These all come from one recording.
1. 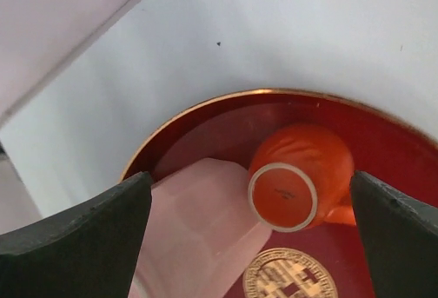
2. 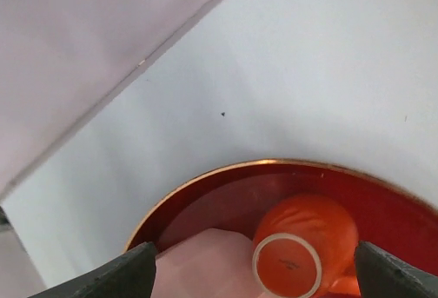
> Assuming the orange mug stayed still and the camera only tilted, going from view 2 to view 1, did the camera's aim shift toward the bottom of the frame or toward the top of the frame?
Toward the bottom of the frame.
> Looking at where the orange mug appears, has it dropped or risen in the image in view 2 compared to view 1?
Dropped.
